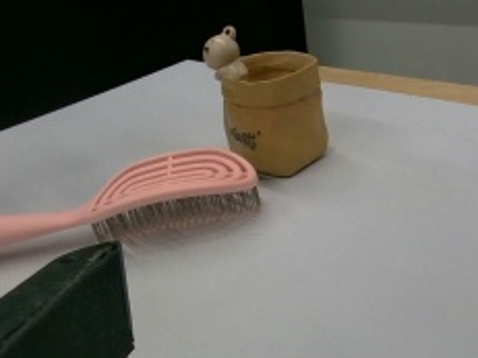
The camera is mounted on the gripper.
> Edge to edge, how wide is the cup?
77 millimetres
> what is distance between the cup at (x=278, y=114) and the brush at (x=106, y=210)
133 millimetres
